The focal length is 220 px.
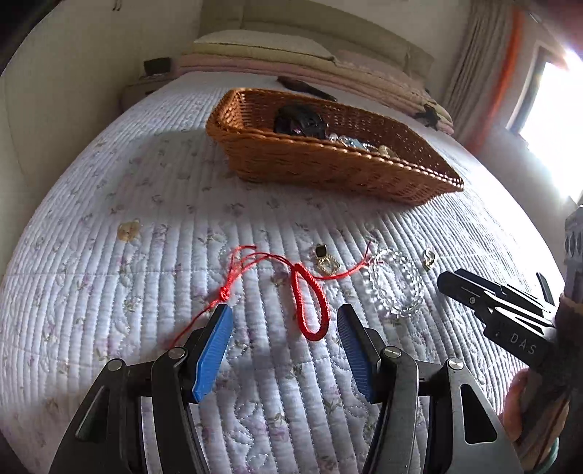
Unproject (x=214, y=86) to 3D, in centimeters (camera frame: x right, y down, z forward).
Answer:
(-20.5, -46.5, 49.4)

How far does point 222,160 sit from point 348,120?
0.673 feet

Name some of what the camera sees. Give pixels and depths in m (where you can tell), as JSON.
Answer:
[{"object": "clear bead bracelet", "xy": [395, 288]}, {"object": "red braided cord bracelet", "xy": [310, 303]}, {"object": "gold clip earring", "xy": [429, 257], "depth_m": 0.195}, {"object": "brown wicker basket", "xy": [328, 171], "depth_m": 0.194}, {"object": "black stone", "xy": [321, 250], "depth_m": 0.163}]

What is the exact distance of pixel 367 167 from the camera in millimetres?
181

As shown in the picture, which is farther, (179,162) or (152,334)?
(179,162)

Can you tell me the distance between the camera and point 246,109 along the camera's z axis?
268 mm

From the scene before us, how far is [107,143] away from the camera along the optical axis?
0.730ft

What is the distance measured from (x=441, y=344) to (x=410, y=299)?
1.86 inches

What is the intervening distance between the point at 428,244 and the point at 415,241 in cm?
2.1

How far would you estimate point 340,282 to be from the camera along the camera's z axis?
0.510 feet

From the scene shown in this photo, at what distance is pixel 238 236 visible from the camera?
16.2cm

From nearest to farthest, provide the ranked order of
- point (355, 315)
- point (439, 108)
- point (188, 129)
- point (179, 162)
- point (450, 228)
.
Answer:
1. point (355, 315)
2. point (179, 162)
3. point (450, 228)
4. point (188, 129)
5. point (439, 108)

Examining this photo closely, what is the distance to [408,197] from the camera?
0.230 meters

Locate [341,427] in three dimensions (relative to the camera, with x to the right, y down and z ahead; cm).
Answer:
(3.0, 9.8, 9.2)

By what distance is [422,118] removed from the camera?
101.0 cm

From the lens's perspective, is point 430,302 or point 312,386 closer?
point 312,386

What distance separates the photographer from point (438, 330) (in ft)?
0.471

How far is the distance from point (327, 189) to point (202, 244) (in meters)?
0.138
